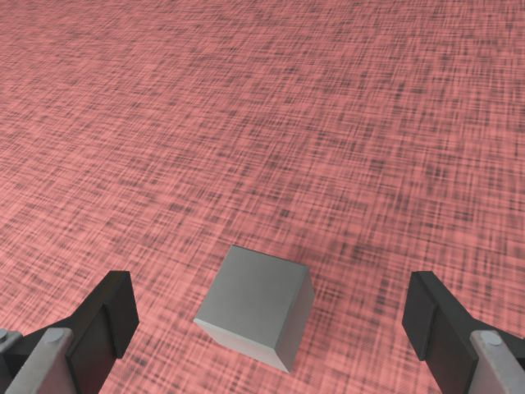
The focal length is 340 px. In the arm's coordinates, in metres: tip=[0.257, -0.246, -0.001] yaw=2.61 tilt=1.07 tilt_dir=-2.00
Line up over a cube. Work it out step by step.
Cube: at (258, 306)
Where the gripper would land if it went straight down: (278, 316)
Error right in the picture ≈ -0.009 m
Error up in the picture ≈ 0.005 m
Picture right, in the arm's axes = (cos(yaw), sin(yaw)) = (cos(2.61), sin(2.61)) = (-0.862, 0.507)
Picture up, in the arm's axes = (-sin(yaw), cos(yaw)) = (-0.507, -0.862)
Move = error right × picture right + error up × picture up = -0.009 × (-0.862, 0.507) + 0.005 × (-0.507, -0.862) = (0.005, -0.009) m
Target = tip + move = (0.257, -0.246) + (0.005, -0.009) = (0.262, -0.255) m
Distance to move = √(0.005² + (-0.009)²) = 0.010 m
Lined up before moving (within 0.02 m)? 0.010 < 0.02, so yes
